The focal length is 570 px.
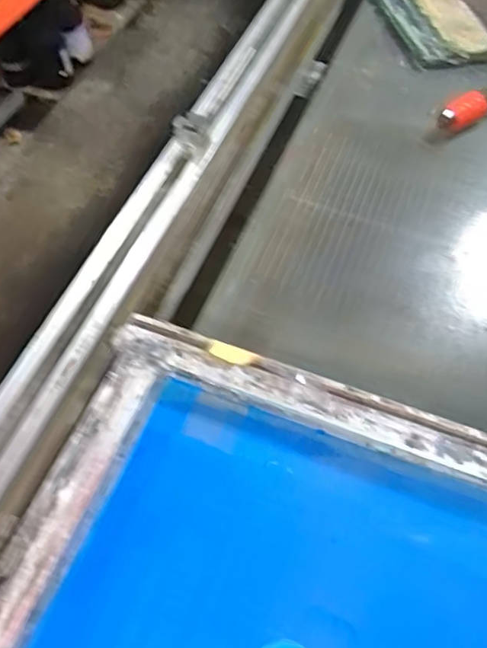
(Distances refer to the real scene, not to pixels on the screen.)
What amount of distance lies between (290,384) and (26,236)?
1300 mm

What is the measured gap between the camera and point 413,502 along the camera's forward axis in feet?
1.549

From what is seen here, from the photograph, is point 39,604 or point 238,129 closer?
point 39,604

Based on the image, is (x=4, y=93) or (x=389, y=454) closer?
(x=389, y=454)

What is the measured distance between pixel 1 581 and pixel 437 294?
46.5 centimetres

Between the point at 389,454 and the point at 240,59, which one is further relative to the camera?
the point at 240,59

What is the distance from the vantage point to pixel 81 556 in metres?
0.467

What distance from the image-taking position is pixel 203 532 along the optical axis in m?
0.475

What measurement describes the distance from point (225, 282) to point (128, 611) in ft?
1.008

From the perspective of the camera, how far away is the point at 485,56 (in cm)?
79.1

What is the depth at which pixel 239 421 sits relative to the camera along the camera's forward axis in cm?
51.7

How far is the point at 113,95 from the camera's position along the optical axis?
73.98 inches

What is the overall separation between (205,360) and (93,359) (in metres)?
0.107

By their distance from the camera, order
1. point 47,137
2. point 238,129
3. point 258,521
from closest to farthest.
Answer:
point 258,521 < point 238,129 < point 47,137

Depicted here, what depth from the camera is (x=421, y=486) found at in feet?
1.571

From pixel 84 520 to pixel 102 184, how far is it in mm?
1395

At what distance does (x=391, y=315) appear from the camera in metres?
0.574

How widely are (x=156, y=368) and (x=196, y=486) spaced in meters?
0.108

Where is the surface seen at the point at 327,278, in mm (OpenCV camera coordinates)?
(89, -49, 604)

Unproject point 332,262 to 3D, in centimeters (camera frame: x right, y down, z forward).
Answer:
(9.7, -6.7, 61.5)

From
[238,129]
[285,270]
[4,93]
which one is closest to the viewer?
[285,270]

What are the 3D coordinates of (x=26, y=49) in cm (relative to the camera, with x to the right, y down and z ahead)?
(-59.5, -75.5, 155.9)

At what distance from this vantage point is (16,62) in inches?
61.59
